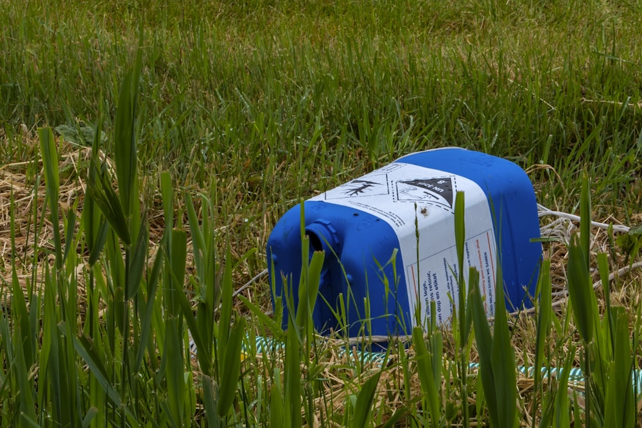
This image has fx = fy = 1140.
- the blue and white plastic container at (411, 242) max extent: 0.4 m
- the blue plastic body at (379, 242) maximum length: 0.4 m
